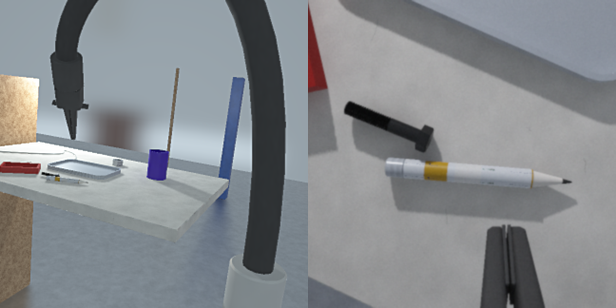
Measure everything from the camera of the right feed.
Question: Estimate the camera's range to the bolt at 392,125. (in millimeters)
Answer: About 252mm.

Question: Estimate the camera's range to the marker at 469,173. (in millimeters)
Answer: About 251mm.

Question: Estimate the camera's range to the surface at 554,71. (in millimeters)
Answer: About 255mm.

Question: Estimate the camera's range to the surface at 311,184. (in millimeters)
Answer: About 271mm.

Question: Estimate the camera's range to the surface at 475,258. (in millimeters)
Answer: About 268mm.

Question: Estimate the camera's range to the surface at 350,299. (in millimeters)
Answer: About 1093mm.

